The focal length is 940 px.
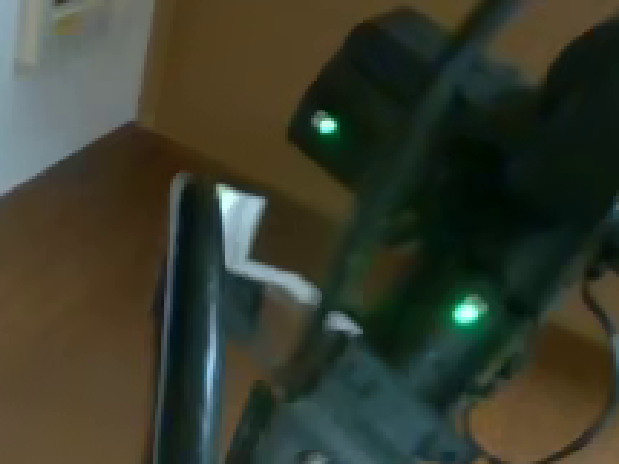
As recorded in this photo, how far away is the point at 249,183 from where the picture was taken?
1.069 meters

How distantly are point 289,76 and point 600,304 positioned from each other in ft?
1.271

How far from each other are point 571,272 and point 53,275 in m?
0.572

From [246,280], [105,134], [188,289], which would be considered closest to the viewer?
[188,289]

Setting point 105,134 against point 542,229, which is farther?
point 105,134

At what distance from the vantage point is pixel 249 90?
40.85 inches

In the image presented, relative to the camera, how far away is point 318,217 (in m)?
1.037

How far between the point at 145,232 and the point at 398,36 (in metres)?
0.601

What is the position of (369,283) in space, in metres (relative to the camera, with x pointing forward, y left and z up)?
(0.369, -0.022, -0.021)

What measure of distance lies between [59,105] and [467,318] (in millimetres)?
687

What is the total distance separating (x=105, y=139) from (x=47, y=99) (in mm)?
147

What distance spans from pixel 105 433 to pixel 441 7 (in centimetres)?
50.0

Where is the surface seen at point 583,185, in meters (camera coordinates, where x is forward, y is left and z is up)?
(0.323, -0.088, 0.014)

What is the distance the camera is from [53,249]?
0.866 meters

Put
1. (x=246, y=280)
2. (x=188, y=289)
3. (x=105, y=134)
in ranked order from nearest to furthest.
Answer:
1. (x=188, y=289)
2. (x=246, y=280)
3. (x=105, y=134)

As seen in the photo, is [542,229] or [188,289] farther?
[542,229]

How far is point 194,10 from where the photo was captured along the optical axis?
1.024m

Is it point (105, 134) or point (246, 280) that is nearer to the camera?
point (246, 280)

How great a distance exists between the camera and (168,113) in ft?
3.585

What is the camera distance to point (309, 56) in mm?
987

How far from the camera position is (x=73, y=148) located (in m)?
1.004

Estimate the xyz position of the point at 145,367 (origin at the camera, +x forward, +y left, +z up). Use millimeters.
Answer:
(766, 138, -113)

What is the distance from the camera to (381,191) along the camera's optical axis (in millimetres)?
360
